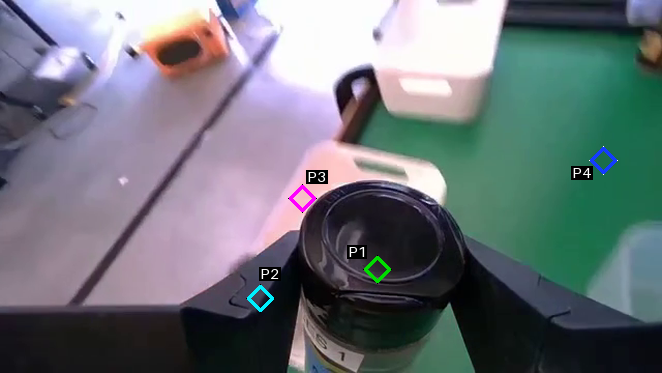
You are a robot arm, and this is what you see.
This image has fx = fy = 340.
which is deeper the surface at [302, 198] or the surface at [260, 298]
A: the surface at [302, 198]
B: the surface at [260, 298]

A

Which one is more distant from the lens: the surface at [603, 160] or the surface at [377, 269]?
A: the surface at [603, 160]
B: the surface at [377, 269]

A

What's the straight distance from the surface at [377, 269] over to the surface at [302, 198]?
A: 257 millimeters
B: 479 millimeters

A

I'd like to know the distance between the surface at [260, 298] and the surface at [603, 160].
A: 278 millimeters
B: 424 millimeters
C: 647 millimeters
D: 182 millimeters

B

